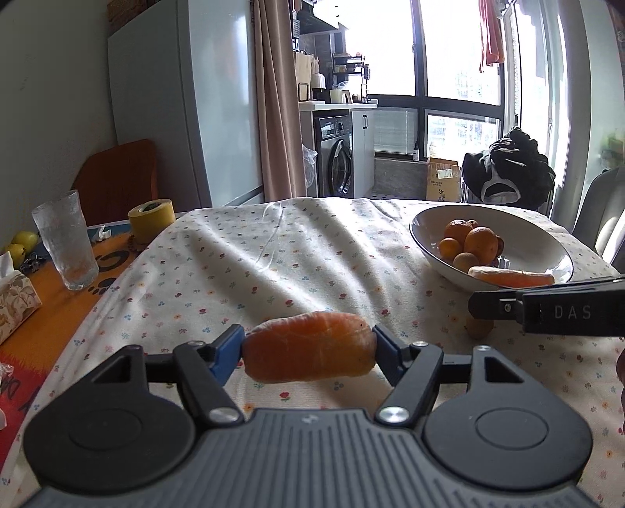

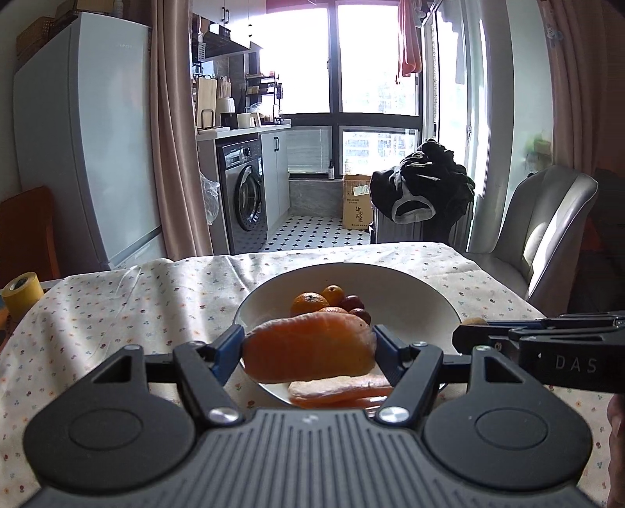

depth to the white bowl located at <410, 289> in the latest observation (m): 0.296
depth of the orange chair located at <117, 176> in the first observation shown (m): 0.870
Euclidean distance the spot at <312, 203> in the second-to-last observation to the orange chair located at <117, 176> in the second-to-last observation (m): 0.838
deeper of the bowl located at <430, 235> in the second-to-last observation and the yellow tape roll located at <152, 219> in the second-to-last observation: yellow tape roll
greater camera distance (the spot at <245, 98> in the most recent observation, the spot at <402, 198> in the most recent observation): spot at <245, 98> in the most recent observation
